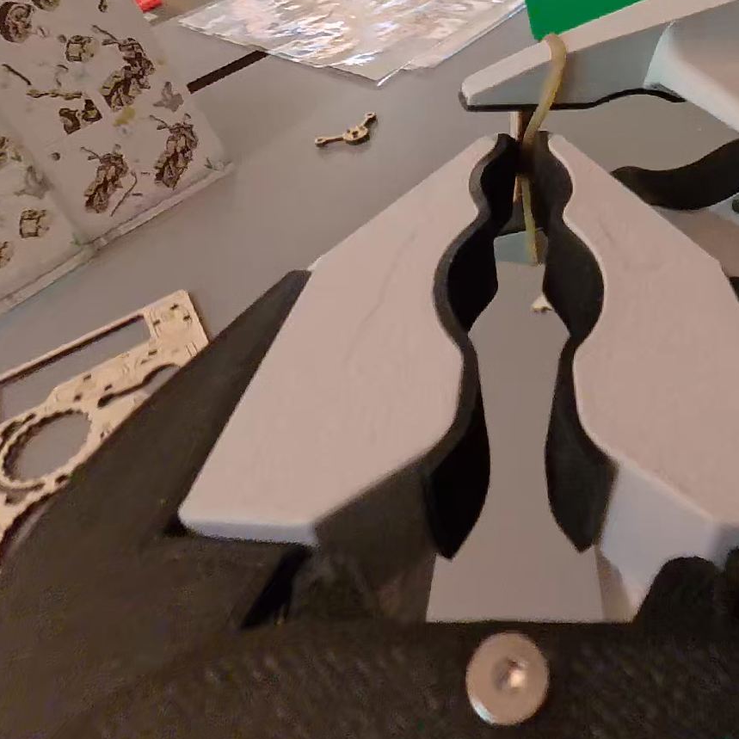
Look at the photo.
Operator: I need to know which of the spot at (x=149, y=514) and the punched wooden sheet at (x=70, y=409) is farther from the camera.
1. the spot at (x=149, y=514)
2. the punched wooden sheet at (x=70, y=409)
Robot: 2.
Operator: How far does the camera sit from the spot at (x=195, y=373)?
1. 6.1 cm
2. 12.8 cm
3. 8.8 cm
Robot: 3.
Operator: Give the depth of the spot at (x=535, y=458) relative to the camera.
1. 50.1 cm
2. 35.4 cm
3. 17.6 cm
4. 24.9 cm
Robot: 4.
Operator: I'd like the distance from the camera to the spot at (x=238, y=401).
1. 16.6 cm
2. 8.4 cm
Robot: 2.
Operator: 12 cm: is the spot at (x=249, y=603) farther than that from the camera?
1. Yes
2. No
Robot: 2.
